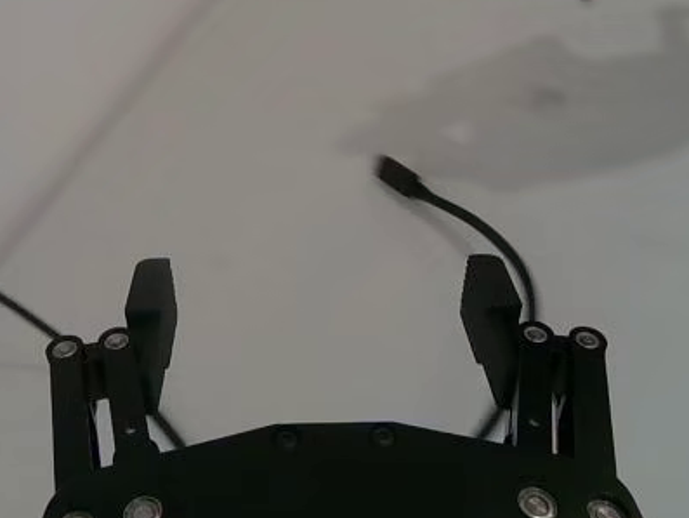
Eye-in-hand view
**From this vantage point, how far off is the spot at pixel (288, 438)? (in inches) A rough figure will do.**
4

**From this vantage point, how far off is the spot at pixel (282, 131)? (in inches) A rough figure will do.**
15

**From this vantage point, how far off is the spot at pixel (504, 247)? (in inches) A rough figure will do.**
12

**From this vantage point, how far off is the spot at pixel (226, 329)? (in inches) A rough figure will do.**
12

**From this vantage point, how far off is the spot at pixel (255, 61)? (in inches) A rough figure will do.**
17

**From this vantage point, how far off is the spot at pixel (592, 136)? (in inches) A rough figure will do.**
13

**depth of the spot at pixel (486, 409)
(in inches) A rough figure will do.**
10

